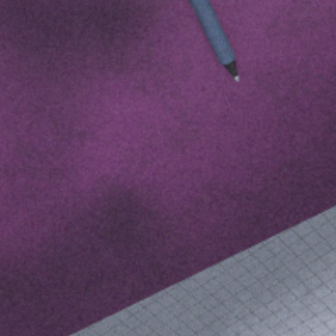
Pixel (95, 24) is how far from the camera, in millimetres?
253mm
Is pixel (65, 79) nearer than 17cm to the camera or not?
no
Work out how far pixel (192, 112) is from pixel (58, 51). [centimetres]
6.3cm
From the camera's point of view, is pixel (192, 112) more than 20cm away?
yes
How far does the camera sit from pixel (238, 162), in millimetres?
286mm
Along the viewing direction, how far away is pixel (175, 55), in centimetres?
25.9cm
